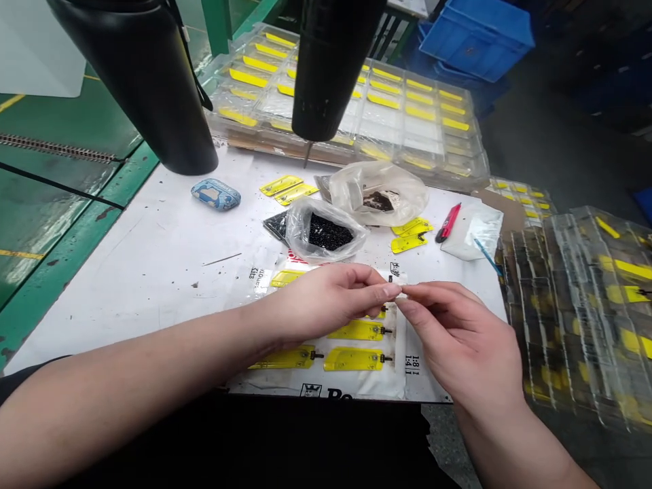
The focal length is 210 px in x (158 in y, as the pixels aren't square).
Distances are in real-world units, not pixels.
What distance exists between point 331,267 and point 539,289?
446 millimetres

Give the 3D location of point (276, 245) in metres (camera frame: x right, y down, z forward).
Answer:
(-0.072, 0.002, 0.309)

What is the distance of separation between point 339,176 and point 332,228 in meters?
0.107

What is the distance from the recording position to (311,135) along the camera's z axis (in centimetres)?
15.0

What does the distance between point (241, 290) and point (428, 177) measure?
0.436m

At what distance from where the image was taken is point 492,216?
1.319 feet

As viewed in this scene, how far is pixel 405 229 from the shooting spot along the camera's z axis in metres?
0.374

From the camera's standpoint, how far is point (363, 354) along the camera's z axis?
28.0cm

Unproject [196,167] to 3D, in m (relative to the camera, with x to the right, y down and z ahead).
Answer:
(-0.197, -0.154, 0.311)

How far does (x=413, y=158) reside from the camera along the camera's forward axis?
409 mm

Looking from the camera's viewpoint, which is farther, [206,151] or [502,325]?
[206,151]

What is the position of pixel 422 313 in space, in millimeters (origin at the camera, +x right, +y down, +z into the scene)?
(94, 89, 215)

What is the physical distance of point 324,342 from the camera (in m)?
0.274

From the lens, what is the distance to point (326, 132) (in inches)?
5.87

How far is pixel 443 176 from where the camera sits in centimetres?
43.5

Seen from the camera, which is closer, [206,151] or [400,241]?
[206,151]

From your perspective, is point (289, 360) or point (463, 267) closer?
point (289, 360)

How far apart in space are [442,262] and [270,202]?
0.320 metres

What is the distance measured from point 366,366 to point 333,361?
0.142ft

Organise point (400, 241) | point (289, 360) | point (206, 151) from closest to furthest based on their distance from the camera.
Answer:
point (289, 360) → point (206, 151) → point (400, 241)

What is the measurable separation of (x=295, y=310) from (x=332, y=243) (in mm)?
177

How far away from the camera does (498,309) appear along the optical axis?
36.8cm

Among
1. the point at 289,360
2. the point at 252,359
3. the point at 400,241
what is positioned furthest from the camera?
the point at 400,241
